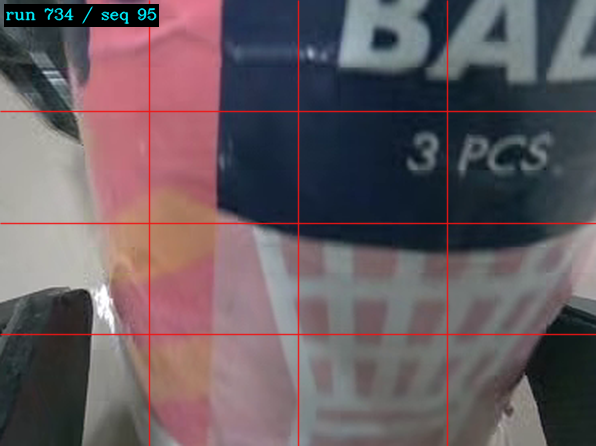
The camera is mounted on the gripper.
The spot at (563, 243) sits 2.6 inches from the camera.
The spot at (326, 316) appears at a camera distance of 2.5 inches.
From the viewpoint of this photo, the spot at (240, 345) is 2.6 inches away.
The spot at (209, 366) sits 2.7 inches from the camera.
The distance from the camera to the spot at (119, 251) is 2.8 inches.
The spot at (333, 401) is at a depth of 2.7 inches.
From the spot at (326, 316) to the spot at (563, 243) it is 1.0 inches.
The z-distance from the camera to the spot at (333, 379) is 2.6 inches.
